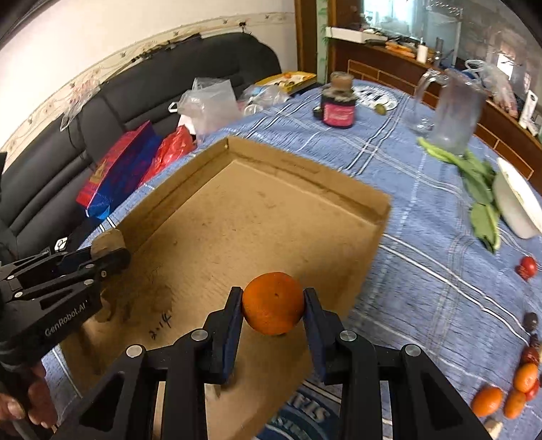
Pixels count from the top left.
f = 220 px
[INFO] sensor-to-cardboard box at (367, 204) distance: 19.2 centimetres
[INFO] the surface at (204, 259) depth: 19.2 centimetres
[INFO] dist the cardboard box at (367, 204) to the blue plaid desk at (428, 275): 9.4 centimetres
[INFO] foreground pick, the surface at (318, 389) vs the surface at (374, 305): the surface at (318, 389)
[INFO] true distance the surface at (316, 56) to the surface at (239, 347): 153.0 centimetres
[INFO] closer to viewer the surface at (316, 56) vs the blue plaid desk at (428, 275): the blue plaid desk at (428, 275)
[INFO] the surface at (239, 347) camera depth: 14.5 centimetres
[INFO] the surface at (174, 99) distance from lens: 81.2 centimetres
